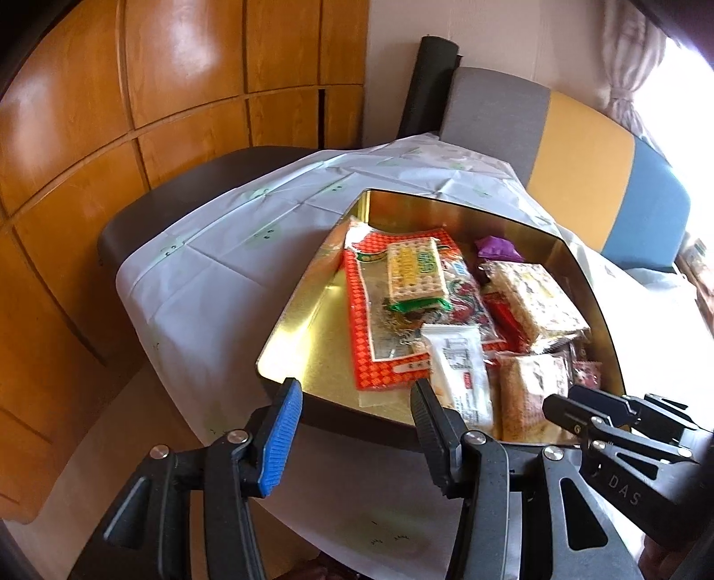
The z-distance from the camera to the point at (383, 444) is seventeen centimetres.
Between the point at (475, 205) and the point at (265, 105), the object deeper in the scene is the point at (265, 105).
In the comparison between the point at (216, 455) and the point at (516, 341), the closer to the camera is the point at (216, 455).
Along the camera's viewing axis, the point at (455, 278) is twenty-six centimetres out.
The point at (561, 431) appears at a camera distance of fifteen centimetres.
